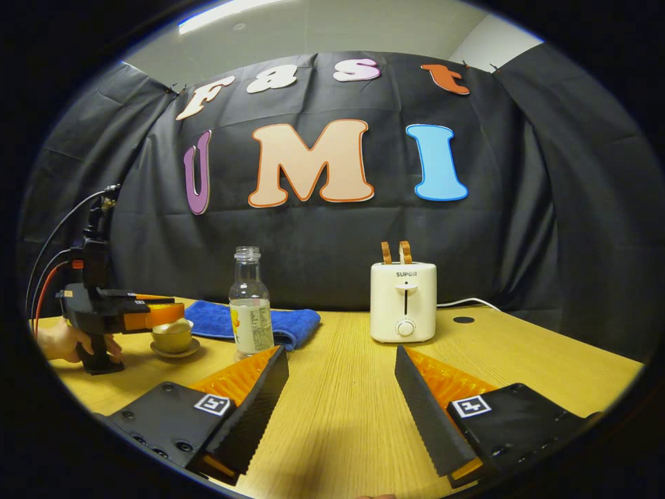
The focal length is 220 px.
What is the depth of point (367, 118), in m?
0.62
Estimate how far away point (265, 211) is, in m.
0.66
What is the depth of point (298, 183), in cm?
63.8
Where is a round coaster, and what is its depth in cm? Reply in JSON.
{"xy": [195, 344], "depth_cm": 30.7}
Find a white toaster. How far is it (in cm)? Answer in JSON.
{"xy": [401, 281], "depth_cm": 40.3}
